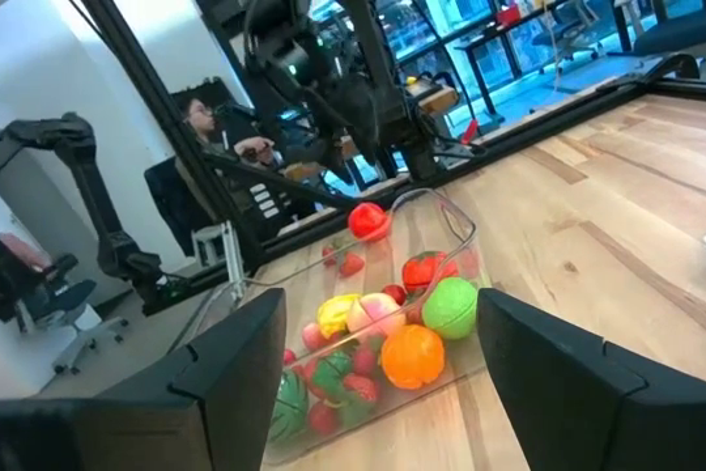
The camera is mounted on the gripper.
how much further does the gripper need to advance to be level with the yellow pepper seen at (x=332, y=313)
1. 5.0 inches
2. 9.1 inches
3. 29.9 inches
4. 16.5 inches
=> 2
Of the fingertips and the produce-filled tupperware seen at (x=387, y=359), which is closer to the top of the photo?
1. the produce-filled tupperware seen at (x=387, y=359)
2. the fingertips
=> 2
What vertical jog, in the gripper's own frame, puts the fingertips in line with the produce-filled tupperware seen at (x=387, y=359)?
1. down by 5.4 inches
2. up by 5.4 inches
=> 1
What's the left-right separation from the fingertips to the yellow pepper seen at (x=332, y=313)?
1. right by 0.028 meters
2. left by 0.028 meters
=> 2
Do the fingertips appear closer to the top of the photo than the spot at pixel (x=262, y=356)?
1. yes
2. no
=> 1
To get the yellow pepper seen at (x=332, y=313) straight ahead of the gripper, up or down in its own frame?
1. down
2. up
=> 1
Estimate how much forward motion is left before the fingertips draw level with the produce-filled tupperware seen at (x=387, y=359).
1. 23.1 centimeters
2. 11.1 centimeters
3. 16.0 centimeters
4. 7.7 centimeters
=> 3
